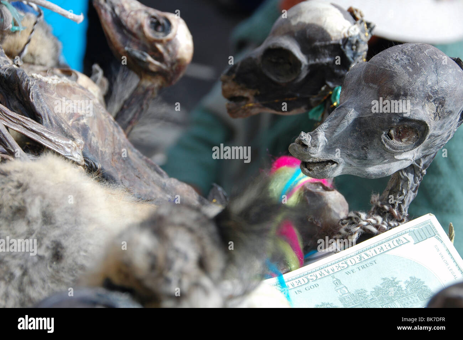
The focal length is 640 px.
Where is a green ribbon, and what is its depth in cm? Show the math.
Location: (321, 106)
Endpoints: (309, 118), (340, 90)
Span in pixels = sqrt((340 - 309)^2 + (118 - 90)^2) = 42 px
Physical span: about 2.8 cm
Depth = focal length * physical span / span in pixels = 640 * 2.8 / 42 = 42.7 cm
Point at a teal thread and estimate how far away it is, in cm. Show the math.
Location: (291, 183)
Endpoints: (279, 199), (300, 168)
Span in pixels = sqrt((300 - 279)^2 + (199 - 168)^2) = 37 px
Physical span: about 2.2 cm
Depth = focal length * physical span / span in pixels = 640 * 2.2 / 37 = 38.1 cm
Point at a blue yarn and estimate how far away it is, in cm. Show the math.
Location: (280, 280)
Endpoints: (268, 258), (292, 306)
Span in pixels = sqrt((292 - 268)^2 + (306 - 258)^2) = 54 px
Physical span: about 2.8 cm
Depth = focal length * physical span / span in pixels = 640 * 2.8 / 54 = 33.2 cm
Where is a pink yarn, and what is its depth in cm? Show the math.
Location: (295, 164)
Endpoints: (274, 161), (332, 187)
Span in pixels = sqrt((332 - 274)^2 + (187 - 161)^2) = 64 px
Physical span: about 3.9 cm
Depth = focal length * physical span / span in pixels = 640 * 3.9 / 64 = 39.0 cm
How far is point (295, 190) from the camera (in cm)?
37.2
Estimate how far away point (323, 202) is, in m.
0.37
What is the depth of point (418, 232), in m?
0.35
